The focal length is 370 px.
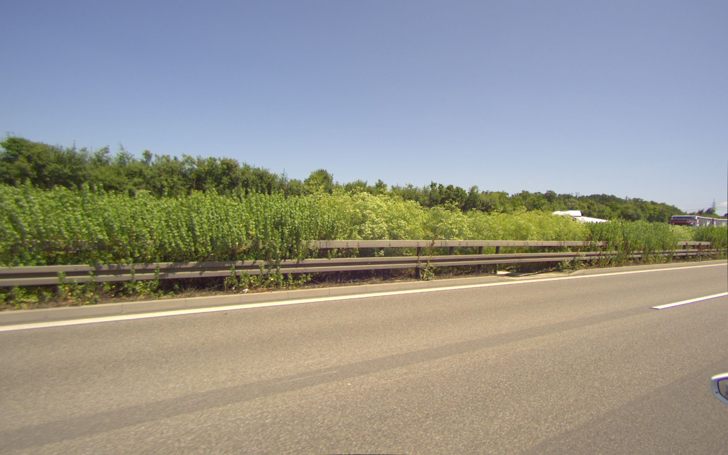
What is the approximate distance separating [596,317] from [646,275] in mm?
8497

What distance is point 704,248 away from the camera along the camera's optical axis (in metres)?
22.0

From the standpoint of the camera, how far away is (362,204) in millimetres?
10556

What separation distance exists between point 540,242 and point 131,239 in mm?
13043

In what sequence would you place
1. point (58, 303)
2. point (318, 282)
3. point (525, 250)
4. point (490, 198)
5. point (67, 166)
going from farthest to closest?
point (490, 198)
point (67, 166)
point (525, 250)
point (318, 282)
point (58, 303)

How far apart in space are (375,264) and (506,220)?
7565 mm

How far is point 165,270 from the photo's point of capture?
7230 millimetres

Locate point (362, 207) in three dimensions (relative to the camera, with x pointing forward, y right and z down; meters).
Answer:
(10.77, -0.12, -0.64)

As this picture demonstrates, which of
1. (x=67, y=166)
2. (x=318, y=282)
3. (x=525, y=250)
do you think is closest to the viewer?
(x=318, y=282)

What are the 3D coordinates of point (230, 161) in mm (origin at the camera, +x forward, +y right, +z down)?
(32412, -11804, -5751)

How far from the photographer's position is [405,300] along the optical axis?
7732 mm

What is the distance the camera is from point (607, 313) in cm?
705

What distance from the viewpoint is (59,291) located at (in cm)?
641

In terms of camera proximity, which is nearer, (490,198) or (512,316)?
(512,316)

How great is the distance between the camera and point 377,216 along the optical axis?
10.4m

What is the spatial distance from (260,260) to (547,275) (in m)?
9.67

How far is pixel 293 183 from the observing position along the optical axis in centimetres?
3706

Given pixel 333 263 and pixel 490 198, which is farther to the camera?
pixel 490 198

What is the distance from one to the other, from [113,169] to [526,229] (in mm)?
29482

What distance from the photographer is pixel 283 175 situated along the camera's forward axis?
35991 mm

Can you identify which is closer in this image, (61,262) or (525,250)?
(61,262)

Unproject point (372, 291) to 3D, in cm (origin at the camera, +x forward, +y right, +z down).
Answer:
(883, 14, 138)

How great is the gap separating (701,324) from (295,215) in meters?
7.92
